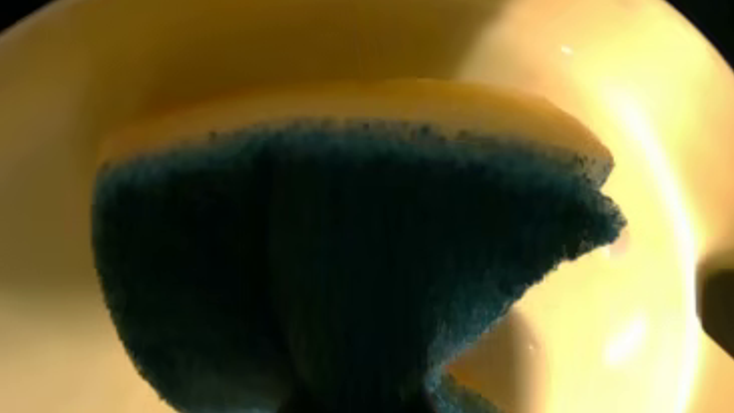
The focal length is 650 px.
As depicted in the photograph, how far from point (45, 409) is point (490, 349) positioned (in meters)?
0.085

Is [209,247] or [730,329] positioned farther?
[730,329]

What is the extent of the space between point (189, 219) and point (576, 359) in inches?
3.62

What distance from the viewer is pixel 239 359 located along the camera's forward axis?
0.320ft

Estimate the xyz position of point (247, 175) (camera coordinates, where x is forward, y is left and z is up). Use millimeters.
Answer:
(88, 16, 4)

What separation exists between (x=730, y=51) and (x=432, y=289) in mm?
92

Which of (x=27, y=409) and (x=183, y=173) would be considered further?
(x=27, y=409)

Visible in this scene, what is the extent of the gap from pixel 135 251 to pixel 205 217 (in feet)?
0.044

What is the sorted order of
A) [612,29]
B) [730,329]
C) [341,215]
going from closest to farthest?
[341,215]
[612,29]
[730,329]

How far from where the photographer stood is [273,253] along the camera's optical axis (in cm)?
9.0

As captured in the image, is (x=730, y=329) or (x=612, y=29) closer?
(x=612, y=29)

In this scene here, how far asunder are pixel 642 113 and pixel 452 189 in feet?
0.173

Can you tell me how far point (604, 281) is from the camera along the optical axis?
0.447 ft

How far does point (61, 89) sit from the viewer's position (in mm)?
92

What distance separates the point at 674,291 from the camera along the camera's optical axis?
14.0 centimetres

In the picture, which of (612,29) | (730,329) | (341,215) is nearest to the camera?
(341,215)

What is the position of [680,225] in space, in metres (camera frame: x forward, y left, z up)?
(0.132, -0.063, -0.004)

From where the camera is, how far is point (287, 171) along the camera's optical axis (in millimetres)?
86

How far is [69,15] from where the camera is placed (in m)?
0.085

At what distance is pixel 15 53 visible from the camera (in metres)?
0.085

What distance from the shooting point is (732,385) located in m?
0.144

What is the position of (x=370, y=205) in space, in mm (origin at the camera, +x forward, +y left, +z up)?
(85, 0, 0)
